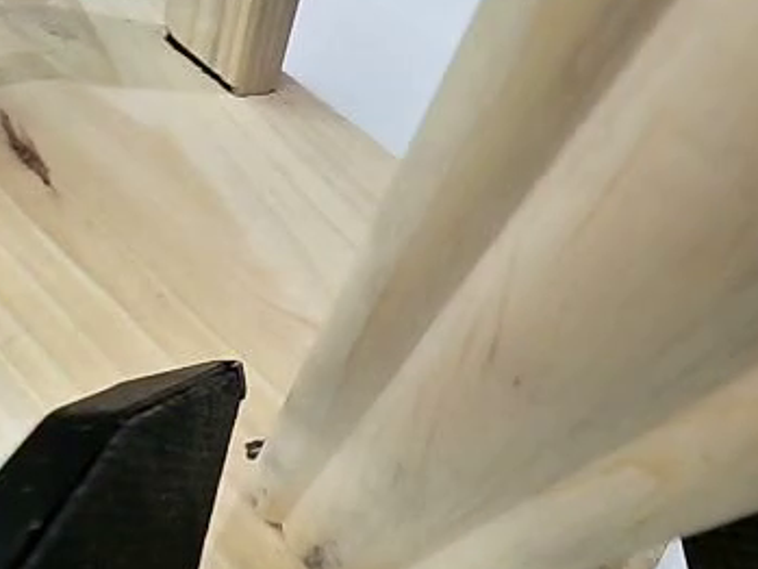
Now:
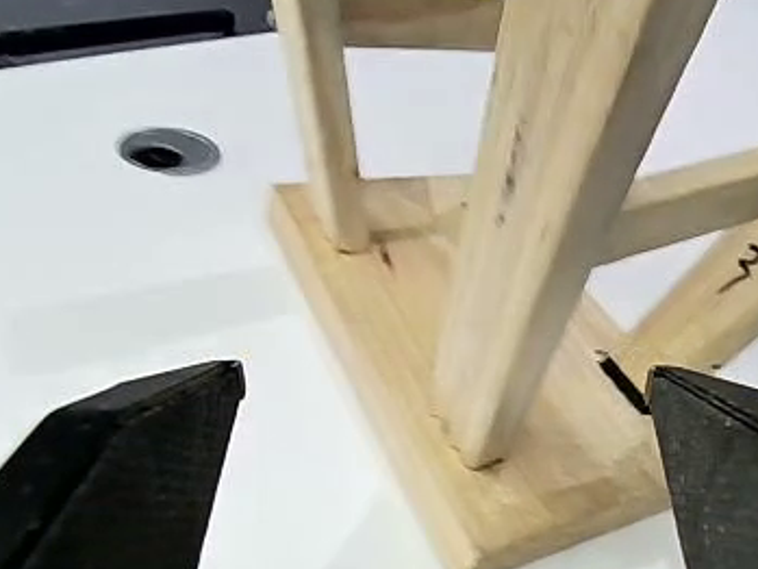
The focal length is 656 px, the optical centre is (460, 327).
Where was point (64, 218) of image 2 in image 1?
out of view
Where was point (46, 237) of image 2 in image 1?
out of view
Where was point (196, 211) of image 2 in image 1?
out of view
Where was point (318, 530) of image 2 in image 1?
out of view
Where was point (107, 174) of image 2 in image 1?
out of view
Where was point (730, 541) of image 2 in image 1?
on the gripper
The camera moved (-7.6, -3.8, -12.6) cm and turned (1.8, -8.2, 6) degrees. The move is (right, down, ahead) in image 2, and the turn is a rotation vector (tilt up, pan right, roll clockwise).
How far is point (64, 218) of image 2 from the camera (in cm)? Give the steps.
Match in image 1: out of view, so can't triangulate
Depth ≈ 33.8 cm
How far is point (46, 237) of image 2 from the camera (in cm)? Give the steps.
Match in image 1: out of view, so can't triangulate
Depth ≈ 32.5 cm
